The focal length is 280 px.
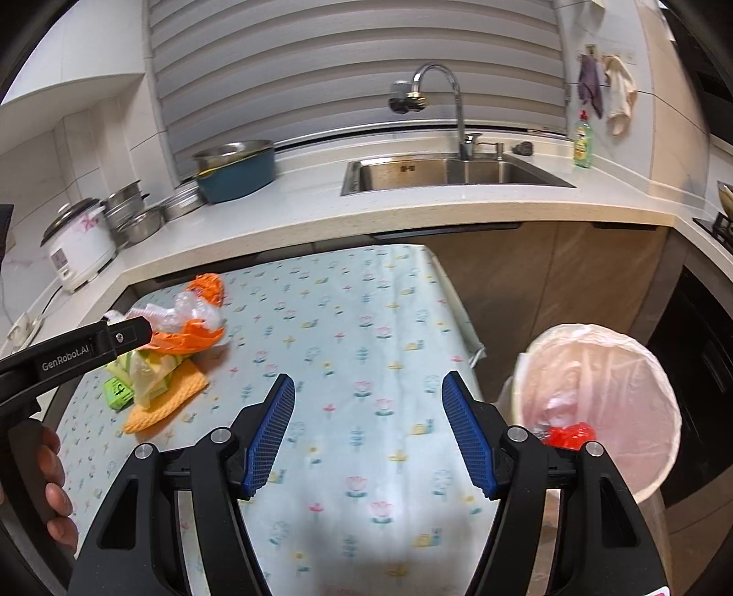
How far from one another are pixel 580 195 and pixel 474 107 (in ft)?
2.018

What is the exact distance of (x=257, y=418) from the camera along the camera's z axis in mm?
86

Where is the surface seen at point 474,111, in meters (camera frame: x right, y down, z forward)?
(0.400, -0.737, 0.826)

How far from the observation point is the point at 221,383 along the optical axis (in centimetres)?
29.6

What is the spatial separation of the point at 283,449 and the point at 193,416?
4.97 inches

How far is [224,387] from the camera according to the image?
29.1cm

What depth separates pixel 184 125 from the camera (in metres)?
0.782

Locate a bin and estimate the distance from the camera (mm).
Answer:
[596,404], 322 mm

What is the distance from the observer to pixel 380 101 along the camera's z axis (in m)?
0.811

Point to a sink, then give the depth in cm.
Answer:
[449, 172], 85.1 cm

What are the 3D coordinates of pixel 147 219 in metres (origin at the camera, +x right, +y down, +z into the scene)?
(-0.687, -0.274, 0.653)

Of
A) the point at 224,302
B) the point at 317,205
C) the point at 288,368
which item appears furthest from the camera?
the point at 317,205

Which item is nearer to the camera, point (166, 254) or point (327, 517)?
point (327, 517)

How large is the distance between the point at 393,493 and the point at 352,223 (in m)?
0.408

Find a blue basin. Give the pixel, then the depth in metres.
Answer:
(238,177), 0.692 metres

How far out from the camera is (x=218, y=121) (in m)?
0.802

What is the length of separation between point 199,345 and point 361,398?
0.190 meters

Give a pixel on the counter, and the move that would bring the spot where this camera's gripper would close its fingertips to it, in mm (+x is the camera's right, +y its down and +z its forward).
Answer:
(412, 216), offset (75, -193, 334)

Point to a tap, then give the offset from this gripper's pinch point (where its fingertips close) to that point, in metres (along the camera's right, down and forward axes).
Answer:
(460, 114), offset (0.284, -0.637, 0.572)

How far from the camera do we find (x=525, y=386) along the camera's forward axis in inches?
11.03

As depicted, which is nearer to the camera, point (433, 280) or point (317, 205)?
point (433, 280)

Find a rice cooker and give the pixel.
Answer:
(78, 243)

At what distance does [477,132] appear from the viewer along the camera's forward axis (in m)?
0.824
